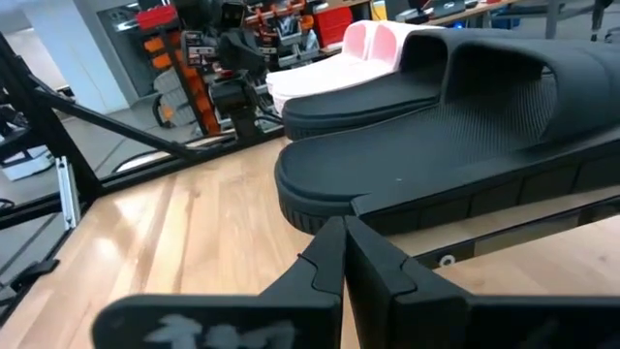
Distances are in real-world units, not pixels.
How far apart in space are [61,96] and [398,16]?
2.54m

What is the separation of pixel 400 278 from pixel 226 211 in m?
0.47

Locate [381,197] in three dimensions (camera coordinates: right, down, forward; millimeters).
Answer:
(27, 8, 122)

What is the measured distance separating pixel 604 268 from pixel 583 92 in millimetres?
234

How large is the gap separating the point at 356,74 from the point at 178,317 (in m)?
0.31

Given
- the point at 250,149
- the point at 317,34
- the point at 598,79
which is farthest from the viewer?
the point at 317,34

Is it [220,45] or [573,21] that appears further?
[573,21]

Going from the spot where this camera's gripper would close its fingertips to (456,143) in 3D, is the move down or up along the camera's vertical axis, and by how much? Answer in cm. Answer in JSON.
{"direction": "up", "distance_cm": 3.4}

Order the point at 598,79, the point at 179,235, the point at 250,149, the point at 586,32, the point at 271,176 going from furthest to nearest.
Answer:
the point at 586,32, the point at 250,149, the point at 271,176, the point at 179,235, the point at 598,79

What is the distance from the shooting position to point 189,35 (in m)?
0.50

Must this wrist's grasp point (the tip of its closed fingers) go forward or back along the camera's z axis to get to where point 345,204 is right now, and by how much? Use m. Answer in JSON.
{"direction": "forward", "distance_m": 0.022}

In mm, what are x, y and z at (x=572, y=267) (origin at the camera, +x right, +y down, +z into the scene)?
(230, 80, 273)

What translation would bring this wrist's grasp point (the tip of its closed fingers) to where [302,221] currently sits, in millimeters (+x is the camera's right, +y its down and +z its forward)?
(-14, 2, 33)

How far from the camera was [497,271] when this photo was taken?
0.29 metres

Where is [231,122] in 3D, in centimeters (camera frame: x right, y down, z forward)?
(-19.2, -13.0, 75.2)

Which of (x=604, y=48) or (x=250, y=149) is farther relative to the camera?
(x=250, y=149)

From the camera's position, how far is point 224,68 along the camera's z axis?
1.792ft

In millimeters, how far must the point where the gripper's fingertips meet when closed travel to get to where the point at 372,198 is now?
21

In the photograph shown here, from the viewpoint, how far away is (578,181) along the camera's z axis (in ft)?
0.44

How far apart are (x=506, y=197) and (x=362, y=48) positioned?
11.94 inches

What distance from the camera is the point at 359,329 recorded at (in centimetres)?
8.2

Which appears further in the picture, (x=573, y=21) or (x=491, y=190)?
(x=573, y=21)

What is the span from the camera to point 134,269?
42.6 cm

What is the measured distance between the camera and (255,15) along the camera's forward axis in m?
2.02

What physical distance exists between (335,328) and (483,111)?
6.79 inches

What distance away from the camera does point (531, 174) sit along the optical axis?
124mm

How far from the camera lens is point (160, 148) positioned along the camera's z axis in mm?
682
